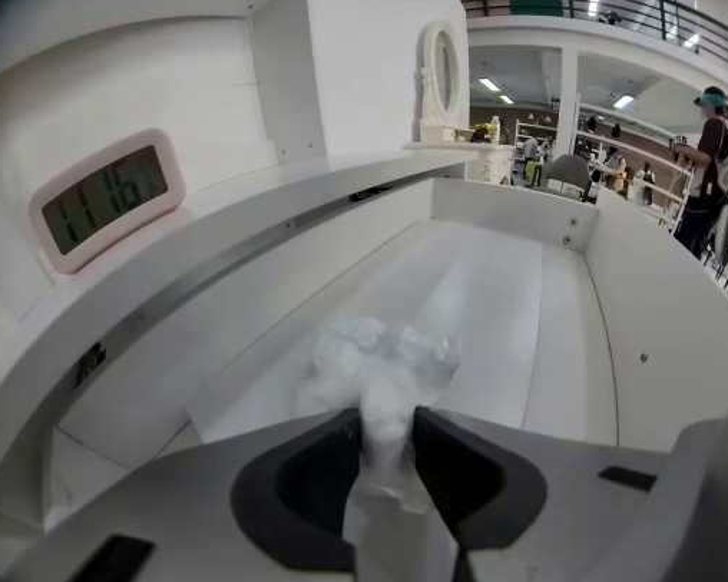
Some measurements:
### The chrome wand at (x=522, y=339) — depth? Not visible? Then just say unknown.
unknown

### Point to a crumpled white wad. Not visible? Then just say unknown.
(x=379, y=370)

